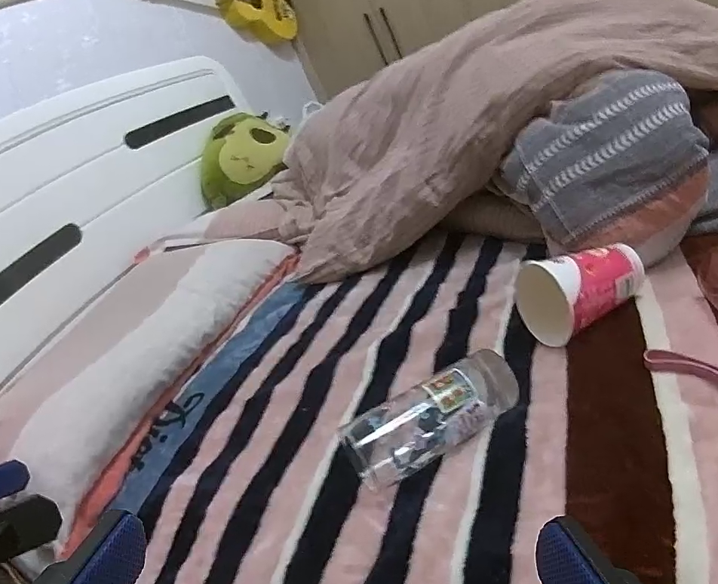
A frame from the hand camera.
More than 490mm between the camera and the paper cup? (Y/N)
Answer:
N
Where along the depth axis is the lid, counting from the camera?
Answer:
The camera can't see the lid from here.
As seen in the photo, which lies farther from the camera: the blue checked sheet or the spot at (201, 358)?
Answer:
I don't see the blue checked sheet anywhere in the frame.
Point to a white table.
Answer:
The camera can't see the white table from here.
